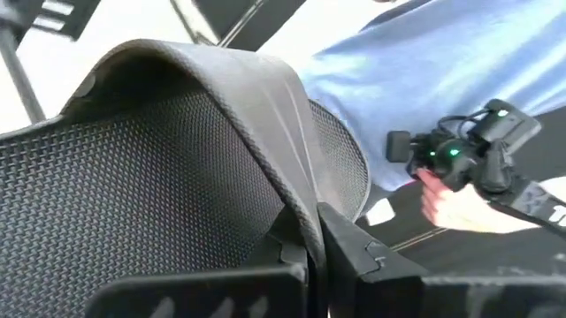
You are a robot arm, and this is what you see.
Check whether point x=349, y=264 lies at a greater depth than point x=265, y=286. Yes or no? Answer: Yes
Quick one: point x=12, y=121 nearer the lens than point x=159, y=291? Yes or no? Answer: No
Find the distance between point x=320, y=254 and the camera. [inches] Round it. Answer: 3 inches
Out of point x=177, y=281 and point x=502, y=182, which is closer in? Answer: Point x=177, y=281
